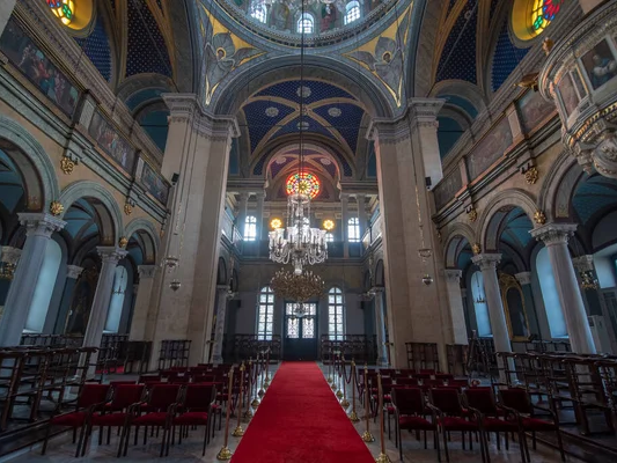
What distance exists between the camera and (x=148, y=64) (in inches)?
455

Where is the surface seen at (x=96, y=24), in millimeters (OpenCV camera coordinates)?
(-6736, -6569, 10168)

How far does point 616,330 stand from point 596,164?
9.33 meters

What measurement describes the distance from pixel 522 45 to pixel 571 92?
24.6 ft

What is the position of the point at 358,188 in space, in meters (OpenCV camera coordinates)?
(2.82, -2.46, 18.07)

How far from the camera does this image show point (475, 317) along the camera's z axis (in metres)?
14.7

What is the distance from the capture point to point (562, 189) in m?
5.61

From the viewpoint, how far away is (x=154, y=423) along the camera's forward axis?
352 cm

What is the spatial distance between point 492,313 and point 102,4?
47.6ft

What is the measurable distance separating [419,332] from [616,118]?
25.7ft

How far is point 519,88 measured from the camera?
989 cm

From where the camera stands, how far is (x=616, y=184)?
836 cm

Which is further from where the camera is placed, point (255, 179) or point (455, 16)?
point (255, 179)

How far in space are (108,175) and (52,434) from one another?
5.30 meters

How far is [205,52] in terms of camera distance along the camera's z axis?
12.1 meters

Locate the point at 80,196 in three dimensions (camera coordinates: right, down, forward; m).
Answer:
(-4.53, -0.70, 6.36)

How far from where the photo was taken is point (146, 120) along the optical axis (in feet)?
45.5

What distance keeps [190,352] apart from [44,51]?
8296 millimetres

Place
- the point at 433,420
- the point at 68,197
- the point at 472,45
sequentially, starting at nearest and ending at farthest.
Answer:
the point at 433,420 < the point at 68,197 < the point at 472,45

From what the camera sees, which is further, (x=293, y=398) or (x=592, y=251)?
(x=592, y=251)

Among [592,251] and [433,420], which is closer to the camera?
[433,420]

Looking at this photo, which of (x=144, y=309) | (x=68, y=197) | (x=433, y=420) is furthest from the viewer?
(x=144, y=309)

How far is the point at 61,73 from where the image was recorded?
5781 millimetres
